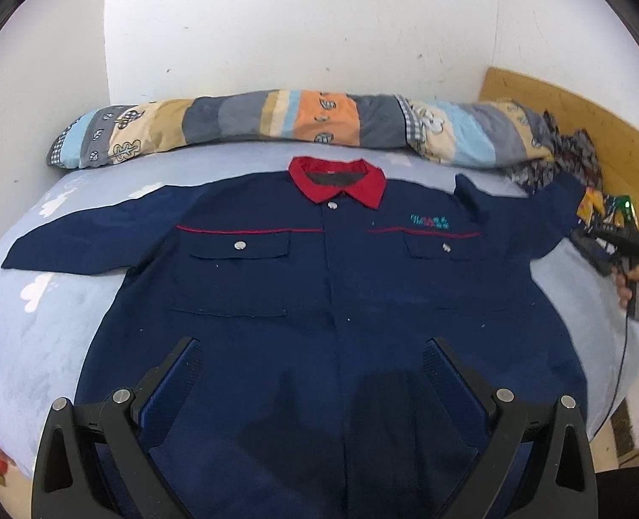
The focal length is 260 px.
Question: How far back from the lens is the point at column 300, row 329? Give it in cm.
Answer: 23.4 centimetres

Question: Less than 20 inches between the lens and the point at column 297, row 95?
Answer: no

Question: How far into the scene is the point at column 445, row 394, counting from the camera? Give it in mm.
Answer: 83 millimetres

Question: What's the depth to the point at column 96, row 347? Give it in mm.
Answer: 180 millimetres

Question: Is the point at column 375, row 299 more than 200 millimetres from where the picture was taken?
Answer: yes

